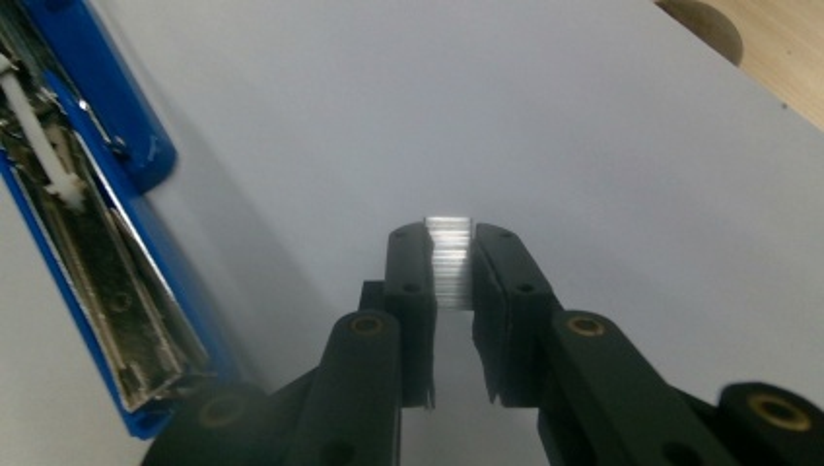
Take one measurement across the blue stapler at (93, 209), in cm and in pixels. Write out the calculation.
True size ≈ 4.7 cm
Endpoints: (35, 238), (170, 172)
Apparent size = √((170 - 35)² + (238 - 172)²) = 150 px
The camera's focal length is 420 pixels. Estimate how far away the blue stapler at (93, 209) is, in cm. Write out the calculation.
Depth = focal length × true size / apparent size = 420 × 4.7 / 150 = 13.2 cm
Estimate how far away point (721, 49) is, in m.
0.189
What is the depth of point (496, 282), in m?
0.080
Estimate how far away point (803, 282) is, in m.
0.136
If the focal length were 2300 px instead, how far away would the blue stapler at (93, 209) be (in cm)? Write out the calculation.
Depth = focal length × true size / apparent size = 2300 × 4.7 / 150 = 72.1 cm
